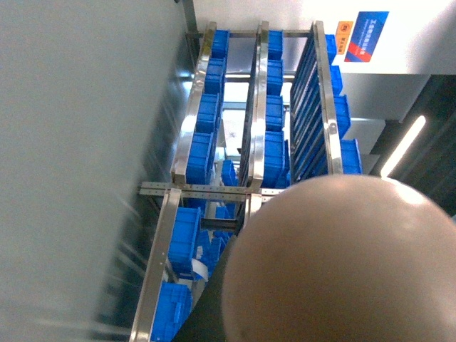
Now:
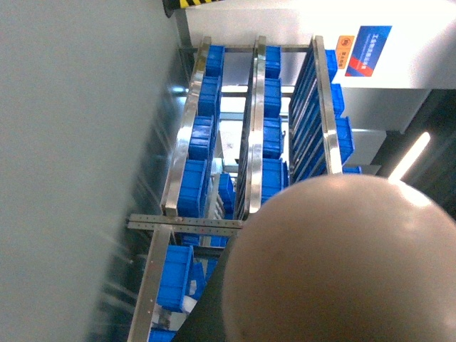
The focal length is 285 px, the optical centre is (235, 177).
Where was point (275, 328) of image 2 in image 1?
on the gripper
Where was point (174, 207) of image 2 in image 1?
[183, 174]
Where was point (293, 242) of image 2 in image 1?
on the gripper
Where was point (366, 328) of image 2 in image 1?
on the gripper
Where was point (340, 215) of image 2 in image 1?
on the gripper
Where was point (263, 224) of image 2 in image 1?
on the gripper
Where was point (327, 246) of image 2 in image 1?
on the gripper
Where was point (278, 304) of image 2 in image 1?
on the gripper
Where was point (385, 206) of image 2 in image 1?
on the gripper
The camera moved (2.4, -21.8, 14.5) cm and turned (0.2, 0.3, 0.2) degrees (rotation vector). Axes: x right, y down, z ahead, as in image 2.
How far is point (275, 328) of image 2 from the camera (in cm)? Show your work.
Match in image 1: it moves with the camera, so can't triangulate
Depth by eye: about 7.0 cm
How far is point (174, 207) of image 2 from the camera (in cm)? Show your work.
Match in image 1: (183, 174)
Lens distortion: small
With the camera's turn undone = (183, 174) rotated by (-0.2, -0.3, -0.2) degrees = (181, 175)
Shift in y = 175 - 207 = -32 px
Pixels from centre = 175 - 177 = -2 px
Depth = (focal length * move down - pixels from centre * move ahead) / shift = (285 * (-21.8) - (-2) * 14.5) / (-32) = (-6213 - (-29)) / (-32) = -6184 / (-32) = 193.2 cm
